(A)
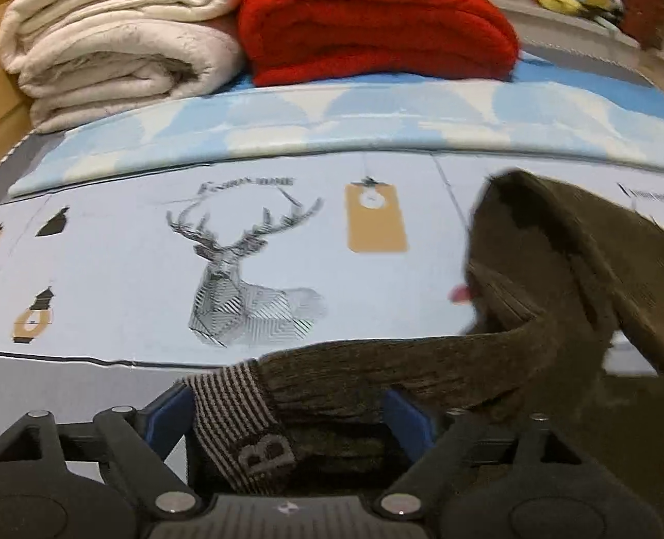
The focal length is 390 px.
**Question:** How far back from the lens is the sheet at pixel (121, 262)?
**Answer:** The sheet at pixel (121, 262) is at a depth of 40.9 centimetres.

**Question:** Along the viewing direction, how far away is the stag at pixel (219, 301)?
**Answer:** The distance from the camera to the stag at pixel (219, 301) is 36.2 centimetres.

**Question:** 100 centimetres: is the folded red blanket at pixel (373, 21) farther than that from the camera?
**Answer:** no

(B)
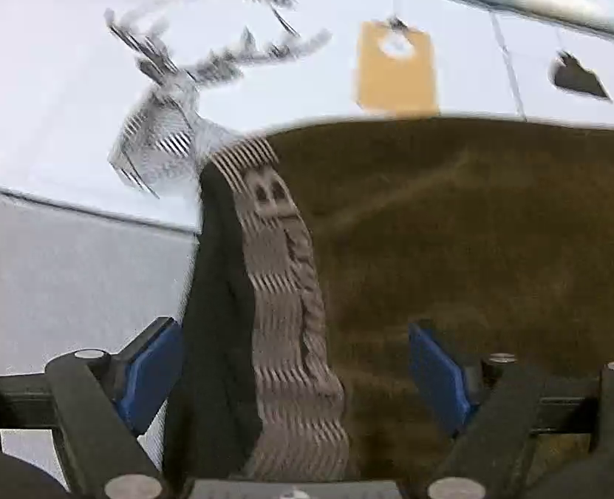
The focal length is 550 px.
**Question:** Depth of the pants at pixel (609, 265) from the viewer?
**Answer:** The z-distance from the camera to the pants at pixel (609, 265) is 29.4 centimetres.

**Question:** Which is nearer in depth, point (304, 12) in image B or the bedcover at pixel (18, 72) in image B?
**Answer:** Depth-wise, of point (304, 12) in image B and the bedcover at pixel (18, 72) in image B, the nearer is the bedcover at pixel (18, 72) in image B.

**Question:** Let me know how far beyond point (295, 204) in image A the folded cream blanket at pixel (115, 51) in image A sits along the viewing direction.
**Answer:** From the camera, the folded cream blanket at pixel (115, 51) in image A is more distant than point (295, 204) in image A by 15.0 centimetres.

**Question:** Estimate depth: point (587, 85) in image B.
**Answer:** The range from the camera to point (587, 85) in image B is 43.9 centimetres.

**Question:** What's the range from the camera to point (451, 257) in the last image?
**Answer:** Measured from the camera, point (451, 257) in the last image is 28.6 centimetres away.

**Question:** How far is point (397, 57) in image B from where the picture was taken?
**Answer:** Relative to the camera, point (397, 57) in image B sits at a depth of 42.7 centimetres.

